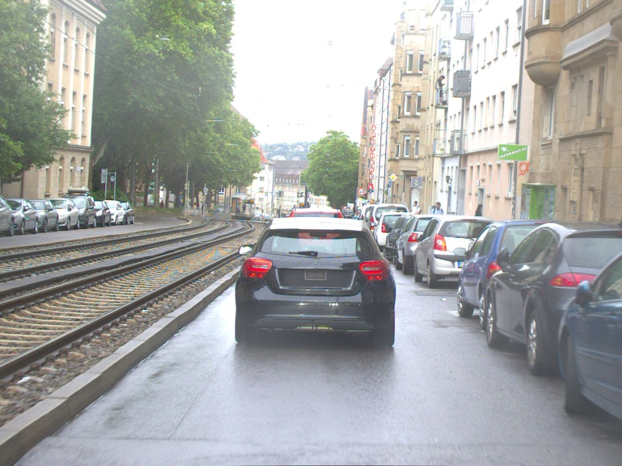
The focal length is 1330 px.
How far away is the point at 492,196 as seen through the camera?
56483 mm

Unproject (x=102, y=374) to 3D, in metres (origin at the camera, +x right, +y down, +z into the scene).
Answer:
(-1.73, 1.16, 11.03)

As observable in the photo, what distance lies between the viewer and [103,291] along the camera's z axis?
73.9 ft

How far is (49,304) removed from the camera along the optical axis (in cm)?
1907

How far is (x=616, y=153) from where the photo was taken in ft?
100

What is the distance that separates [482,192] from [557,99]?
19975 millimetres

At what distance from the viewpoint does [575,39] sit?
37797 mm

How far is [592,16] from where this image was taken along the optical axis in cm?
3498

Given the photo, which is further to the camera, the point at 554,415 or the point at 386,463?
the point at 554,415

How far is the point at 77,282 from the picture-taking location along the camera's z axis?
24.1m

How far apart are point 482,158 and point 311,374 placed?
163 ft

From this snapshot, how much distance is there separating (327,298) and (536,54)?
33094mm

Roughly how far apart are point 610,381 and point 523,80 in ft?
131

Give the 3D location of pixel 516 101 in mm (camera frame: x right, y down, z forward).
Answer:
(7880, -4996, 50990)

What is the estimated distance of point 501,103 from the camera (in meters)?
55.8

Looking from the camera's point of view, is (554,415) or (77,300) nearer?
(554,415)

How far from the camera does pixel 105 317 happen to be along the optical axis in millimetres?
18219

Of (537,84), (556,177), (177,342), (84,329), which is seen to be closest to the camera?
(177,342)

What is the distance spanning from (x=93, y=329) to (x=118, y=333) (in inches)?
27.3

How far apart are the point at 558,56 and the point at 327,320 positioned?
2582 centimetres

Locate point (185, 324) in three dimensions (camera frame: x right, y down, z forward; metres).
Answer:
(-1.49, 1.08, 15.85)

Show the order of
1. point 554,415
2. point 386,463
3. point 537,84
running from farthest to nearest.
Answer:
point 537,84, point 554,415, point 386,463

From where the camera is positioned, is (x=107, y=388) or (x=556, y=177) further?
(x=556, y=177)
